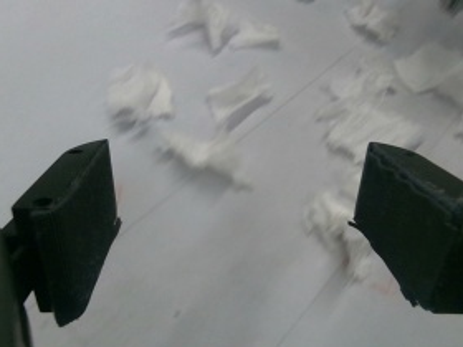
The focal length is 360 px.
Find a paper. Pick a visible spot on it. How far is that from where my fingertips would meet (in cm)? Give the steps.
Where the fingertips would meet: at (230, 182), depth ≈ 10.8 cm
Paper: at (209, 154), depth ≈ 21.7 cm
Ahead = object depth - fingertip depth = 21.7 - 10.8 = 10.9 cm
Right of the fingertips ≈ -0.8 cm
Down from the fingertips ≈ -2.2 cm
Distance = sqrt(ahead^2 + right^2 + down^2) = sqrt(10.9^2 + (-0.8)^2 + (-2.2)^2) = 11.1 cm
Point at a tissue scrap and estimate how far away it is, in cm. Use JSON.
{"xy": [240, 96], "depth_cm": 24.5}
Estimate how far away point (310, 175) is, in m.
0.212
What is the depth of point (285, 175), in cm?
21.2
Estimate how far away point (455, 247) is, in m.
0.075
